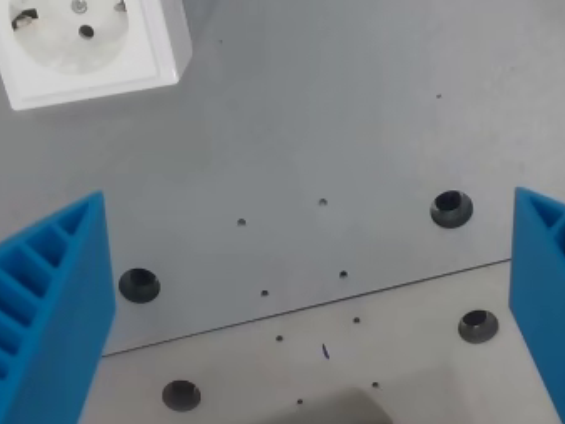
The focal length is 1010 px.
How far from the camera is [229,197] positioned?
0.429 meters

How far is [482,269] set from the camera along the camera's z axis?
0.442 m

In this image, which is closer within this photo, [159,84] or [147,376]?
[159,84]

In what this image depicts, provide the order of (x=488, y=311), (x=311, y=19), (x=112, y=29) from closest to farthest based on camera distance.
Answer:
(x=112, y=29), (x=311, y=19), (x=488, y=311)

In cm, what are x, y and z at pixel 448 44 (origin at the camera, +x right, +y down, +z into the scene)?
(6.6, -6.7, 40.0)

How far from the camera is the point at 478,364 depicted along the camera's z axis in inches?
18.23

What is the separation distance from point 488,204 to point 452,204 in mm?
16

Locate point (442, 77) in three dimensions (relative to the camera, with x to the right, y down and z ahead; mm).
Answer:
(64, -54, 405)

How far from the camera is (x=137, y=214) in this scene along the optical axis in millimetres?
432

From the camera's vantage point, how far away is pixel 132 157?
16.58 inches

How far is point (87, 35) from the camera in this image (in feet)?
1.194

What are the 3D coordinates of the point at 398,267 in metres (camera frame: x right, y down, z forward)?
(0.051, 0.025, 0.442)

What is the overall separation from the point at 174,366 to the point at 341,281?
0.287ft

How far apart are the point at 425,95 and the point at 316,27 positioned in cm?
5.3

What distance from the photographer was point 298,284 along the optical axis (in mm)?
446

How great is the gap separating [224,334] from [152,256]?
1.98 inches

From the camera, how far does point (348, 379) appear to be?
1.531ft

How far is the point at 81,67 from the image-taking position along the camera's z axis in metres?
0.362

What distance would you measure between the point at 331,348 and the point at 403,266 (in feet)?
0.171

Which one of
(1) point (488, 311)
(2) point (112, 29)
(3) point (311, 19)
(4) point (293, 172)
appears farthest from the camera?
(1) point (488, 311)

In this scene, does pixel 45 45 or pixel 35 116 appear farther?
pixel 35 116

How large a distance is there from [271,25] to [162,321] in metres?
0.144

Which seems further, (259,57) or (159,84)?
(259,57)
